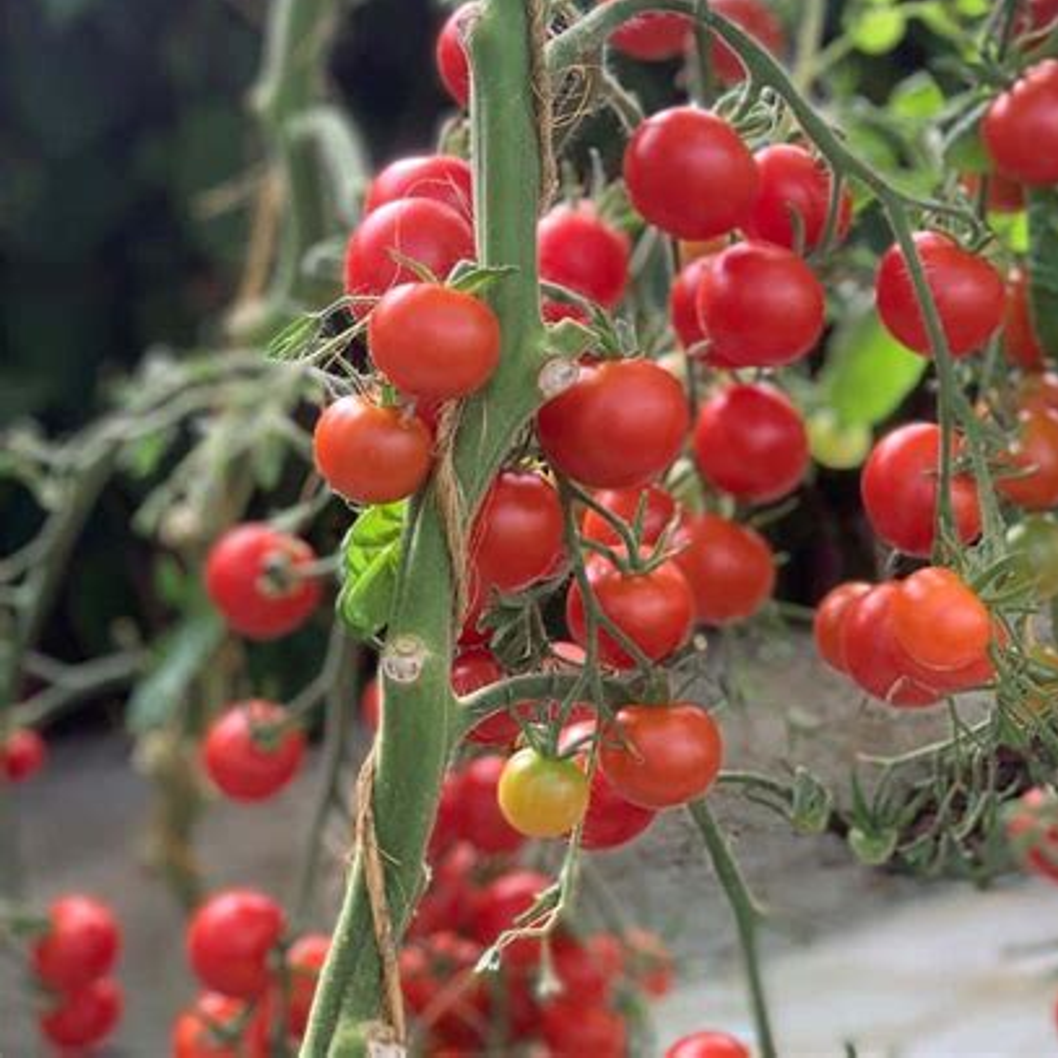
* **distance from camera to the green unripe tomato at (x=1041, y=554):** 755 mm
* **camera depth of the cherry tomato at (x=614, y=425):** 627 mm
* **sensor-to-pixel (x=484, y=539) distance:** 632 mm
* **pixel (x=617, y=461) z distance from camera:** 631 mm
